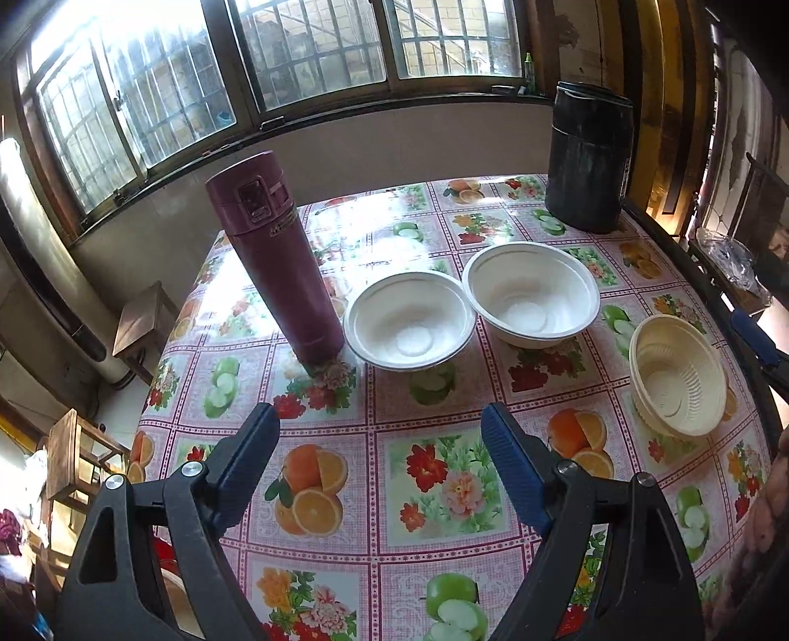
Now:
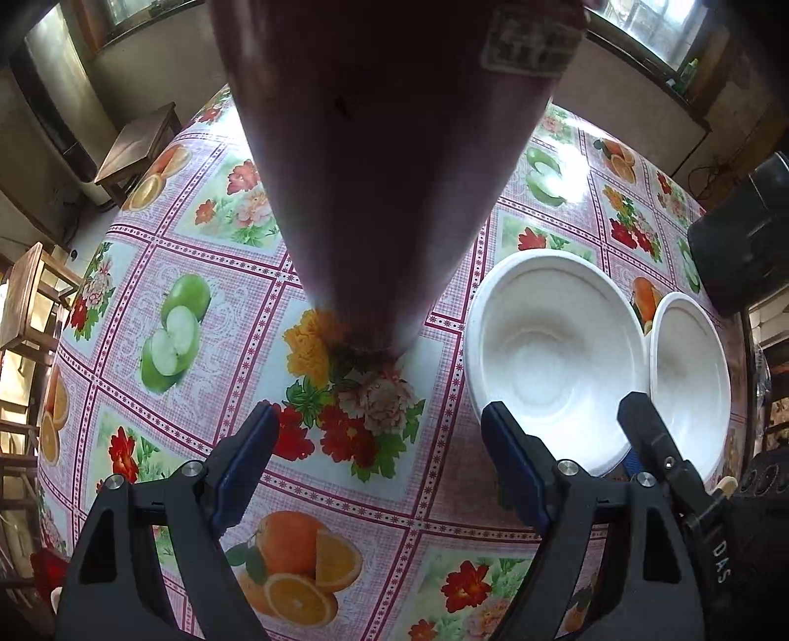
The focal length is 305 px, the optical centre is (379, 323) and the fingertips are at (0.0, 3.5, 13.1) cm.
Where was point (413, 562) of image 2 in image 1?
[379, 455]
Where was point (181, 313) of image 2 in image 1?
[224, 376]
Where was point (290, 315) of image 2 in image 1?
[282, 356]
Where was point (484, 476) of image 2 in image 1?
[402, 391]
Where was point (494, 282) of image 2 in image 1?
[350, 309]
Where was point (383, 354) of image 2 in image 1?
[329, 354]
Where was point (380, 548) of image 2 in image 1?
[354, 450]
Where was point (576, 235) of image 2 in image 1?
[431, 257]
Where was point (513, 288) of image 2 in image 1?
[370, 306]
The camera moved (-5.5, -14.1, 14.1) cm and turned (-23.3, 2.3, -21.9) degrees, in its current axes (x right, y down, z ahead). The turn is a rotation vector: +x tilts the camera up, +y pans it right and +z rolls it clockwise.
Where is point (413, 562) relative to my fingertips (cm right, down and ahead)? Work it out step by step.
Same point in image 1: (379, 455)
Lens distortion: too large to triangulate
Estimated depth ~ 13.7 cm
Right of the camera ~ 2.0 cm
Down from the camera ~ 14.0 cm
Offset = (right, down, depth) - fingertips = (2.0, 14.0, 13.7) - (0.0, 3.5, 13.1) = (2.0, 10.5, 0.6) cm
Between the fingers? no
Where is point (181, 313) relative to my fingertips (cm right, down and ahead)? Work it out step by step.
Same point in image 1: (224, 376)
Lens distortion: noticeable, but triangulation still works here
With the camera's turn undone = (224, 376) rotated by (23.3, -2.3, 21.9) degrees = (215, 183)
Disparity in y = 183 - 313 = -130 px
Pixels from centre = 183 - 323 = -140 px
Depth = (focal length * move down - pixels from centre * move ahead) / disparity = (305 * (-14.1) - (-140) * 14.1) / (-130) = (-4300.5 - (-1974)) / (-130) = -2326.5 / (-130) = 17.9 cm
Right of the camera ~ -13.7 cm
Down from the camera ~ -0.7 cm
Offset = (right, down, depth) - fingertips = (-13.7, -0.7, 17.9) - (0.0, 3.5, 13.1) = (-13.7, -4.2, 4.8) cm
Between the fingers? no
